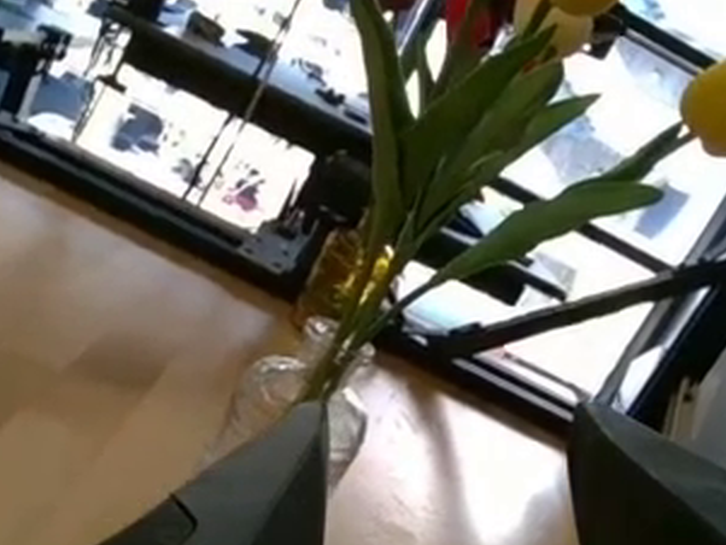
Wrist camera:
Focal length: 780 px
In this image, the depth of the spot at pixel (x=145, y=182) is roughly 86 centimetres.
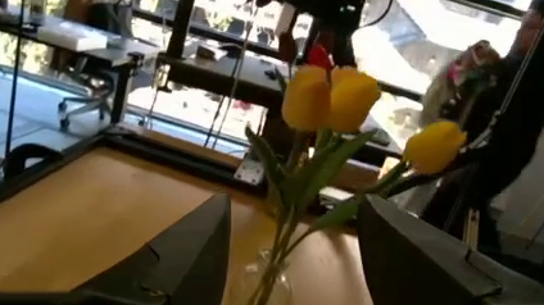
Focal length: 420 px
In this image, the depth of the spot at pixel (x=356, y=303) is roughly 61 centimetres.
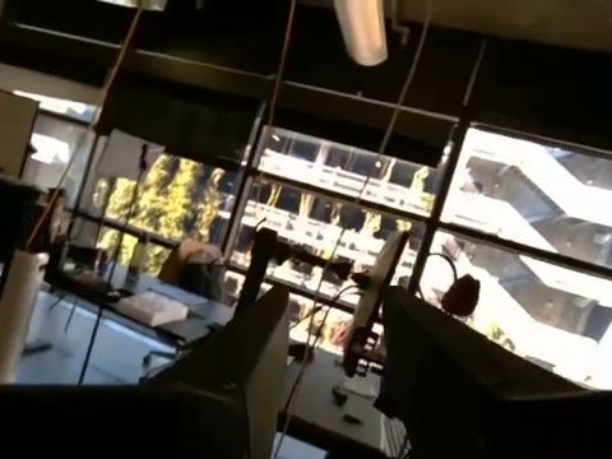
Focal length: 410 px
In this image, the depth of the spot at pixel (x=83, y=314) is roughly 403 centimetres.
